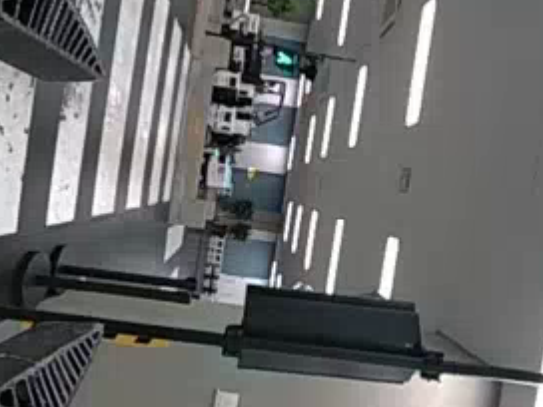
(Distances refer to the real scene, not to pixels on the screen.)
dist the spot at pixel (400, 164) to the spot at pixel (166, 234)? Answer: roughly 3606 millimetres
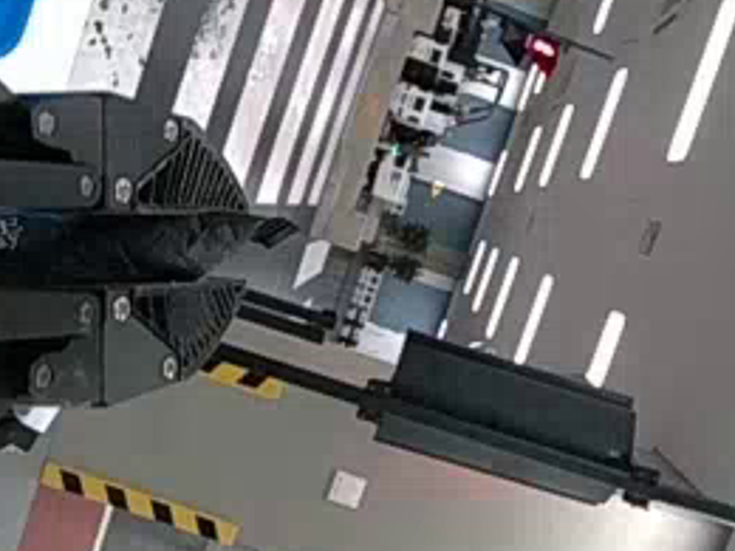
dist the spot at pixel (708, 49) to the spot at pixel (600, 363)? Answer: roughly 2400 millimetres
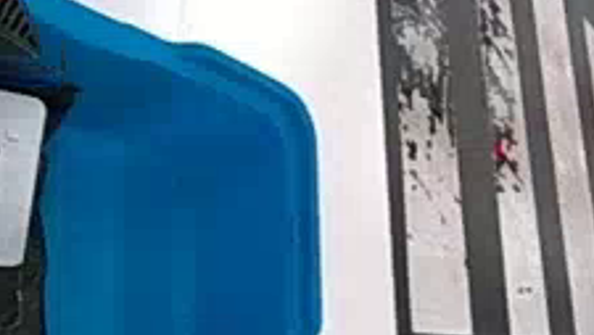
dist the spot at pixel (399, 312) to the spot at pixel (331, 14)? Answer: roughly 1452 millimetres
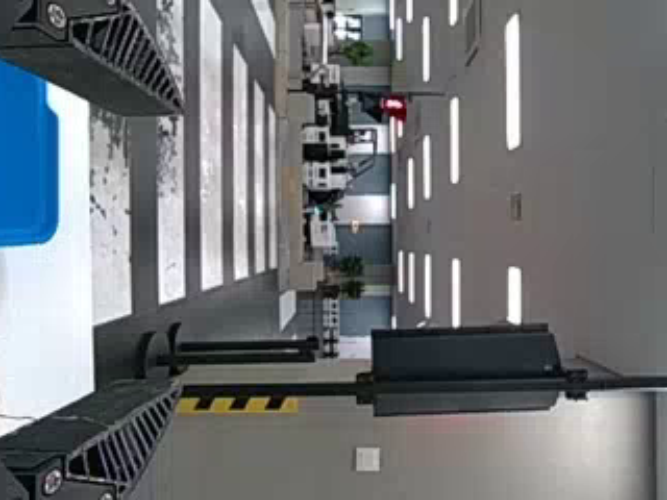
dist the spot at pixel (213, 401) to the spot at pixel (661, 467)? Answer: roughly 2346 millimetres
